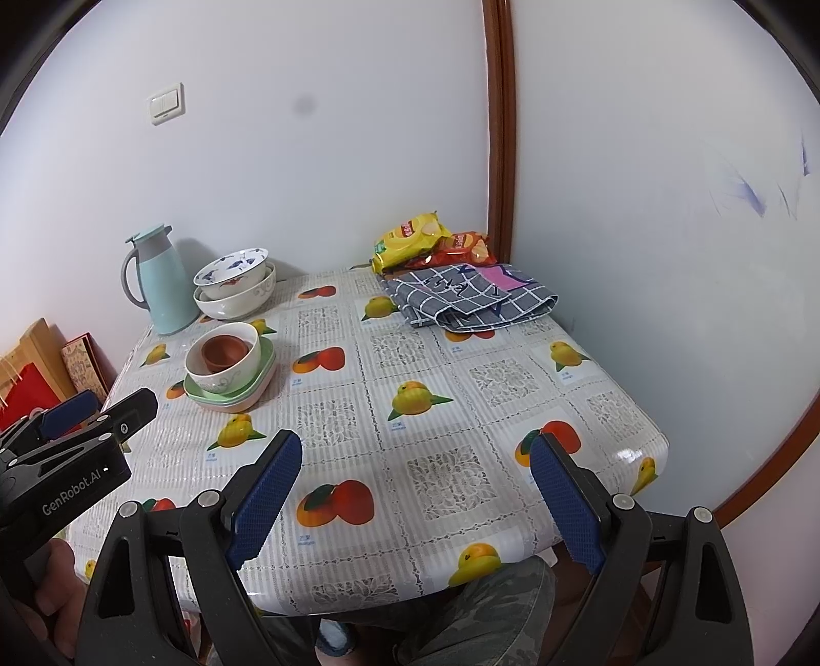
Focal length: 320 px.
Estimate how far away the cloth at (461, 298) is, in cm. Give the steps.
Actual span ≈ 27.6 cm
Opposite edges: (397, 307), (547, 288)
Span in the image = √((547 − 397)² + (307 − 288)²) = 151 px
Distance from the camera = focal length × actual span / span in the image = 320 × 27.6 / 151 = 58.5 cm
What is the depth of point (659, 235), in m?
0.373
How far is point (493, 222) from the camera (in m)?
0.810
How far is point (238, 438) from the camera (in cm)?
35.2
